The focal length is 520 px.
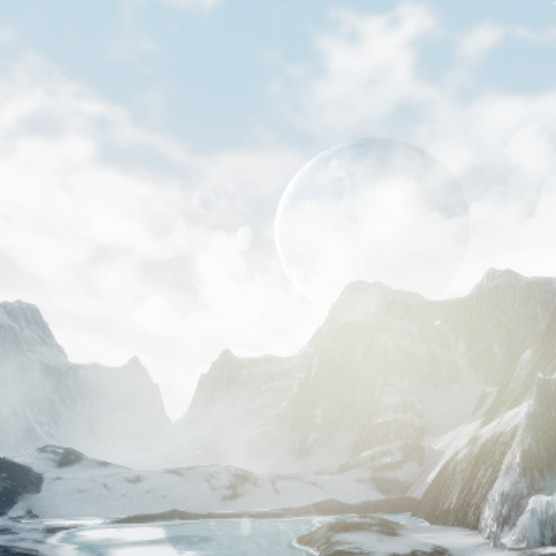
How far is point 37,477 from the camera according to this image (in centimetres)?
3482

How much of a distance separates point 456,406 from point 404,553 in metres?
47.0

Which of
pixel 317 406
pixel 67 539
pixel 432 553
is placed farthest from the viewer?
pixel 317 406

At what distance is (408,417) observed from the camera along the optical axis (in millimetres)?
56006

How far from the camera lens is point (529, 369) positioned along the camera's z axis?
42.6 metres

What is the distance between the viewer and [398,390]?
62892mm

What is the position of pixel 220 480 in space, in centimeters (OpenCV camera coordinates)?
(-421, 1549, 3824)

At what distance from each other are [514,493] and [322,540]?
8849mm

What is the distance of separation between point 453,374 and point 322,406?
18141 millimetres

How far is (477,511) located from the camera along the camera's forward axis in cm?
2390

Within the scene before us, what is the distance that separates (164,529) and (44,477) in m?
12.2

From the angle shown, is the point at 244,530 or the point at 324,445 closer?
the point at 244,530

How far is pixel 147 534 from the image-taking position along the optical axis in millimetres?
26503

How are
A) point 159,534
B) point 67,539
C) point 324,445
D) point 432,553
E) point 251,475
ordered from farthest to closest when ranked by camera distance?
point 324,445, point 251,475, point 159,534, point 67,539, point 432,553

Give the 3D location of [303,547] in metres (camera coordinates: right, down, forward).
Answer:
(1.12, 11.60, 21.20)

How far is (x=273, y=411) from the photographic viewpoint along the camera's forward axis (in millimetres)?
72660

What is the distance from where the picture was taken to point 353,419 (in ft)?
205

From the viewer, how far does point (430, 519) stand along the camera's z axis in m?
28.0

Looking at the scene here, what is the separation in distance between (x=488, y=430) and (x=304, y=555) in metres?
15.8

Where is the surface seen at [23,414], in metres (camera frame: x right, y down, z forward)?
(-37.76, 20.95, 78.90)

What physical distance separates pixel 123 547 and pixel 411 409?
143ft

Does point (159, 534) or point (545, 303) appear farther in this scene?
point (545, 303)

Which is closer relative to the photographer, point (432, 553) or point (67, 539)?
point (432, 553)
